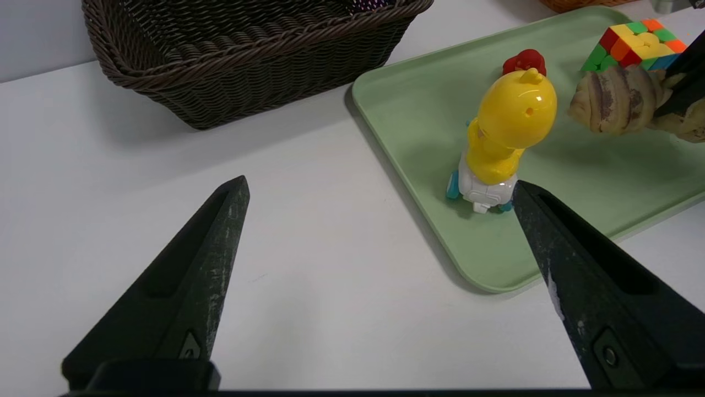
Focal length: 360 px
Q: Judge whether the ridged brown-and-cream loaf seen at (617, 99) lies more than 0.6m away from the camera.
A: No.
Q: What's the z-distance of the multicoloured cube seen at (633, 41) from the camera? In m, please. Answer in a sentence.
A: The depth of the multicoloured cube seen at (633, 41) is 0.350m.
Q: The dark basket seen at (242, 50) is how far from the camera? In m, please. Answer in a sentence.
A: The camera sees the dark basket seen at (242, 50) at a depth of 0.279m.
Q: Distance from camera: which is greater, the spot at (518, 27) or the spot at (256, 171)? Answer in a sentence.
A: For the spot at (518, 27) versus the spot at (256, 171), the deeper object is the spot at (518, 27).
